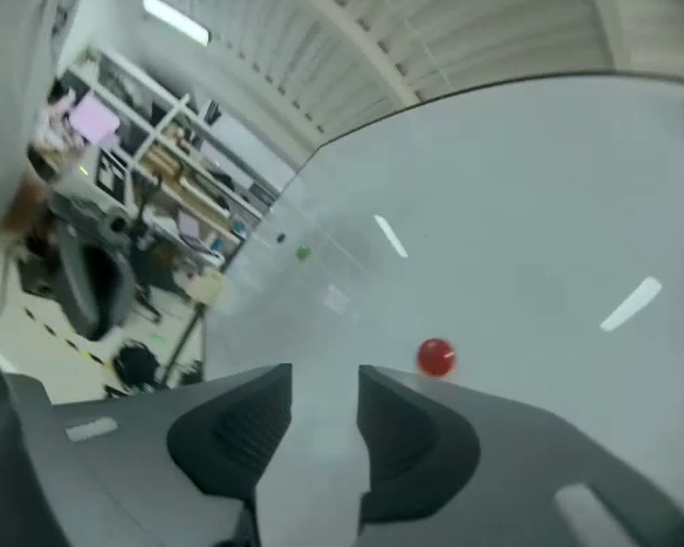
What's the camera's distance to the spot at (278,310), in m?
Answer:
It's about 0.346 metres away.
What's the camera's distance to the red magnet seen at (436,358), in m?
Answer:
It's about 0.142 metres away.
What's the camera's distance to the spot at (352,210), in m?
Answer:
It's about 0.357 metres away.
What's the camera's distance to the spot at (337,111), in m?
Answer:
It's about 2.024 metres away.
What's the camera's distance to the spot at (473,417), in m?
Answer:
It's about 0.046 metres away.
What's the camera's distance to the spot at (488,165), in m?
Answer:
It's about 0.207 metres away.
